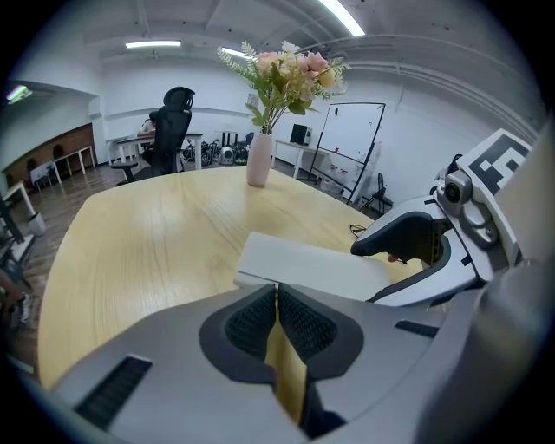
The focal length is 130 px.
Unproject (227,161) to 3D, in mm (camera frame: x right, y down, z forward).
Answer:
(-1291, -1510, 3135)

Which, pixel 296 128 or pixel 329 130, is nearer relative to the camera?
pixel 329 130

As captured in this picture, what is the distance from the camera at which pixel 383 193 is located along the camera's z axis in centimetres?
238.6

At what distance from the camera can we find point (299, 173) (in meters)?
3.62

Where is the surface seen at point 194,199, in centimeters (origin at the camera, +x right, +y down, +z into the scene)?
(-16.8, -4.3, 24.1)

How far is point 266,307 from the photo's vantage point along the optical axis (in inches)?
3.58

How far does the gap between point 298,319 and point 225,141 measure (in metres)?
5.12

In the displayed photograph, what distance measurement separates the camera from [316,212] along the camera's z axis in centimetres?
28.3

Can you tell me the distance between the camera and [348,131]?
192.3 centimetres

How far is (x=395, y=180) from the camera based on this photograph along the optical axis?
2.23 metres

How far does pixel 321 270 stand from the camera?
0.431 ft

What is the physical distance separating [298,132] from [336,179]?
1.68 m

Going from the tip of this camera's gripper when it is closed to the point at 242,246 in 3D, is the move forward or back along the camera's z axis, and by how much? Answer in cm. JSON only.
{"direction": "forward", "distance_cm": 5.9}

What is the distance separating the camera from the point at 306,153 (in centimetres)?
353.5

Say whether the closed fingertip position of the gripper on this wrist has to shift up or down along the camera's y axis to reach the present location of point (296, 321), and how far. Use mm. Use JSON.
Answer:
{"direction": "down", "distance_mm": 20}

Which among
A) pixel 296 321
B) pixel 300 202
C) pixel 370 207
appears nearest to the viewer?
pixel 296 321

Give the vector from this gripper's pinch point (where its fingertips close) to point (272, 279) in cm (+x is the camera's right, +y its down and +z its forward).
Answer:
(-1.3, 0.6, 1.5)

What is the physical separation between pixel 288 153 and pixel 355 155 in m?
2.97

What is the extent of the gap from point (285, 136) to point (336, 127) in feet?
8.62

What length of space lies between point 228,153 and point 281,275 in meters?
3.62

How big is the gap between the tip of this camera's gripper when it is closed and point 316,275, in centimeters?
3.7

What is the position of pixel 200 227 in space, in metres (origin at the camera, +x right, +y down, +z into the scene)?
(-0.115, 0.012, 0.182)

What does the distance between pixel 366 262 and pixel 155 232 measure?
0.949 feet

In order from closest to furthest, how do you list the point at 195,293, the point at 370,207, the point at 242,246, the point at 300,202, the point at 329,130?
the point at 195,293 → the point at 242,246 → the point at 300,202 → the point at 329,130 → the point at 370,207

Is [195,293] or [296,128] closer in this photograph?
[195,293]

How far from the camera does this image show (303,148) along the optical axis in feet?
9.21

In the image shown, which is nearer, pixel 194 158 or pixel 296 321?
pixel 296 321
